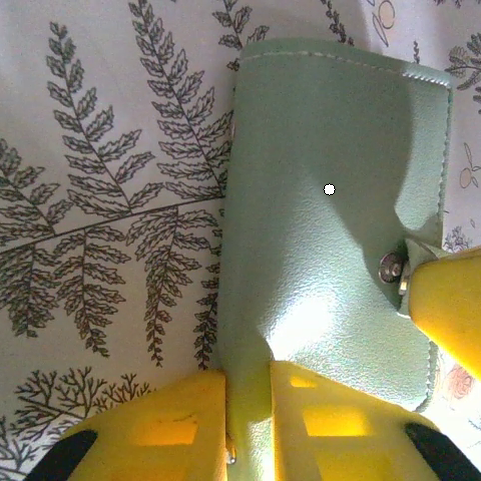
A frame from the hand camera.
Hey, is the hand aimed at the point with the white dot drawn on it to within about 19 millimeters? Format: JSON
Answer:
{"result": false}
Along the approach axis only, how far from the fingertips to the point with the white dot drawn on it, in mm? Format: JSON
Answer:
{"result_mm": 16}
